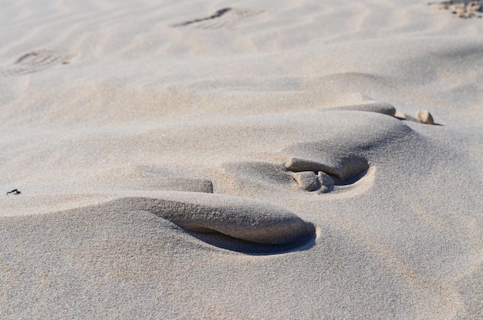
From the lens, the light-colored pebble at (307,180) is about 1351 mm away.
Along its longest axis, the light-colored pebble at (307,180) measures 43 mm.
